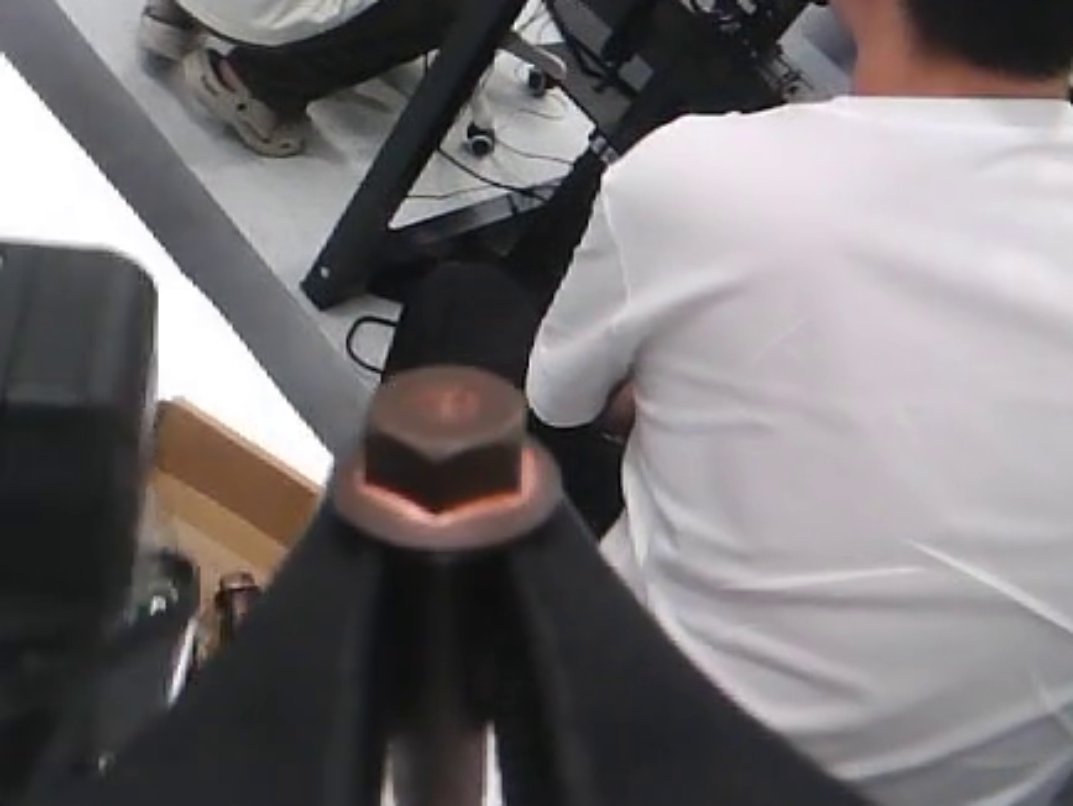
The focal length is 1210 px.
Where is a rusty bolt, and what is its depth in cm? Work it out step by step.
Pixel: (448, 426)
Edges: (364, 441), (525, 441)
Size in the image = 525 − 364 = 161 px
Real size ≈ 1.3 cm
Depth = focal length × real size ÷ size in the image = 1210 × 1.3 ÷ 161 = 9.8 cm
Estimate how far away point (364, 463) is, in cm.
10.2
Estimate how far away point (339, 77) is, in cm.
195.6
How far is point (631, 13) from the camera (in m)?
1.34
